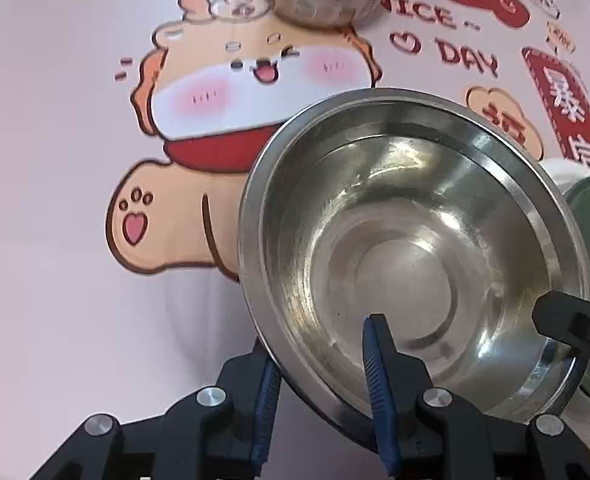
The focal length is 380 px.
* **estimated depth of the spot at (319, 384):** 9.5 centimeters.
* **depth of the spot at (385, 474):** 17.6 centimeters.
* **estimated depth of the spot at (309, 392):** 9.5 centimeters.
* **depth difference (the spot at (70, 123) farther than the spot at (312, 155)):** 6.8 centimeters.
* **distance camera to the spot at (339, 187):** 16.2 centimeters.
